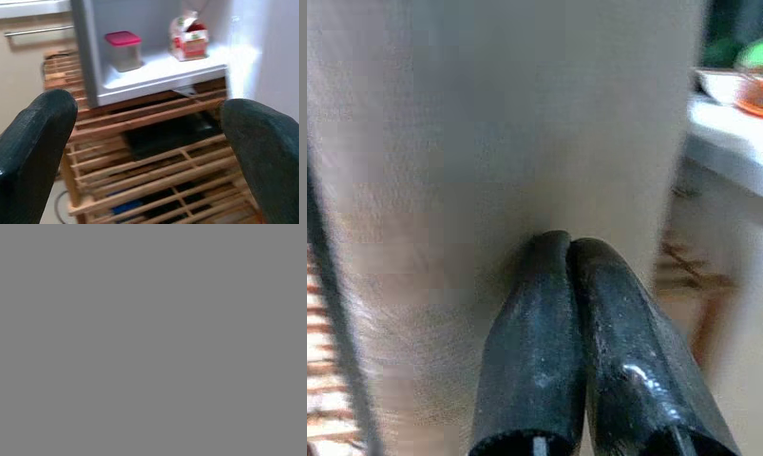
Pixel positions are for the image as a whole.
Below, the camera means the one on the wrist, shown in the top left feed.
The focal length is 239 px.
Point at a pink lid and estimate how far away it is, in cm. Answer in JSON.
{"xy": [123, 38], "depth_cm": 49.9}
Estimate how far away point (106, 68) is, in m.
0.519
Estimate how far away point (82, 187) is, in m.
0.488
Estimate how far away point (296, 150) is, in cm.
6.2
